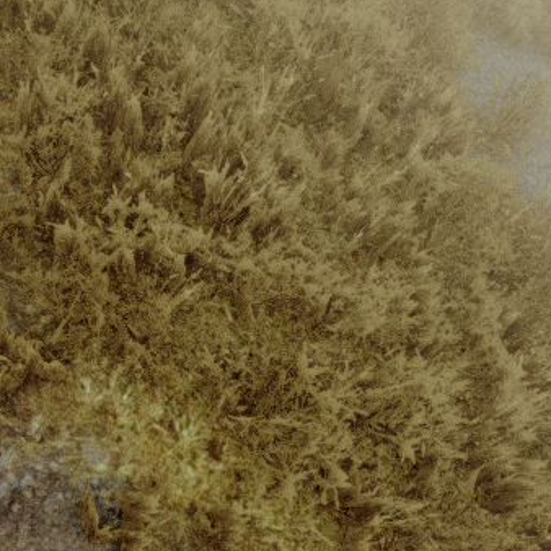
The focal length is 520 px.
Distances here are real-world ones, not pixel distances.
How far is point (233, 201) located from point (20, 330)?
132 centimetres

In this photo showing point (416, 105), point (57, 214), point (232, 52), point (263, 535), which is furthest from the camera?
point (416, 105)

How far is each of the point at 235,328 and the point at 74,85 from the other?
1509mm

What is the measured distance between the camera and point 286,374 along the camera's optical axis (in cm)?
245

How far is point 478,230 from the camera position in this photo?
3546 millimetres

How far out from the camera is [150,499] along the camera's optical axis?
1.92 metres

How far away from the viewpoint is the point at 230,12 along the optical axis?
4.01 meters

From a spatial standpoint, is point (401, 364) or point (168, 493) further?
point (401, 364)

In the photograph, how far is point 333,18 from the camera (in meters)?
4.02

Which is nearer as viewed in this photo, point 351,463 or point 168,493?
point 168,493

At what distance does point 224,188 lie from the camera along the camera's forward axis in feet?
10.1

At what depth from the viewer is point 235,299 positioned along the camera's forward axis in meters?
3.00

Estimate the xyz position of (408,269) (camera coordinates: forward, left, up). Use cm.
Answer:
(353, -89, 1)

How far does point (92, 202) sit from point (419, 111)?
8.82 feet

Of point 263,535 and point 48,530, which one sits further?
point 263,535

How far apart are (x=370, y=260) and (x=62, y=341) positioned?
2123 millimetres

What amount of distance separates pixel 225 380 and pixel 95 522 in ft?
2.91

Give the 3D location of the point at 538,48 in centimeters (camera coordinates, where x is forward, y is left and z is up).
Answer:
(714, -337, 284)

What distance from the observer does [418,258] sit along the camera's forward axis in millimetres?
3595

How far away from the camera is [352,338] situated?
10.7ft

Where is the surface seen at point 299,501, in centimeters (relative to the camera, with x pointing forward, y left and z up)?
(256, -12, -117)

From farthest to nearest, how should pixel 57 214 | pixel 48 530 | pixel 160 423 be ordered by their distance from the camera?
pixel 57 214, pixel 160 423, pixel 48 530

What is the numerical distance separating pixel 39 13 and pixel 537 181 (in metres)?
4.62
